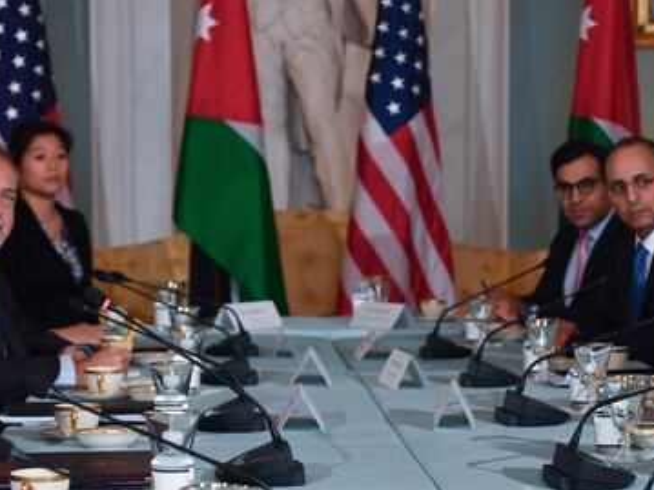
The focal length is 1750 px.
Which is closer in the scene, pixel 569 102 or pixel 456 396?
pixel 456 396

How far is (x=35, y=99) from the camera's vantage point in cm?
745

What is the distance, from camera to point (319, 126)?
8.06 m

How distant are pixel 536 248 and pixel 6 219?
3724mm

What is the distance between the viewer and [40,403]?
13.2ft

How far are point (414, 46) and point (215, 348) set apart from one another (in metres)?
2.80

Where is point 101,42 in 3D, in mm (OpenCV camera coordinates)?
(-968, -868, 7671)

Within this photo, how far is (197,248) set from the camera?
24.9 ft

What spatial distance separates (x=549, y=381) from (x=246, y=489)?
86.2 inches

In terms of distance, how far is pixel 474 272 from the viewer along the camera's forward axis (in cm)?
760

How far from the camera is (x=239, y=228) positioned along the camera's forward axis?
7446 millimetres

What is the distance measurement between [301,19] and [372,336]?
3274 millimetres

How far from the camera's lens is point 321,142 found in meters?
8.06

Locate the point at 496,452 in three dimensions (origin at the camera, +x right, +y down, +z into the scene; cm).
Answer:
(32, 39, 328)

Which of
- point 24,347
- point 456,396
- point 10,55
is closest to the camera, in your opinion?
point 456,396

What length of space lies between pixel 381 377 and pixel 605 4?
3638 millimetres

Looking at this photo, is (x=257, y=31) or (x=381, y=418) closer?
(x=381, y=418)

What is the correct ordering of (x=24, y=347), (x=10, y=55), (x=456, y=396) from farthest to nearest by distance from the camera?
1. (x=10, y=55)
2. (x=24, y=347)
3. (x=456, y=396)

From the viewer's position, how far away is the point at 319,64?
317 inches

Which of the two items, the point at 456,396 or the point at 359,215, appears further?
the point at 359,215

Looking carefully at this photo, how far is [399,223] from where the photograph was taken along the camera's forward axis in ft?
24.6

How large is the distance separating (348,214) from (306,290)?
396 mm

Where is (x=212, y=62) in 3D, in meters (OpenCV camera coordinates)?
(-0.48, -0.76, 7.46)
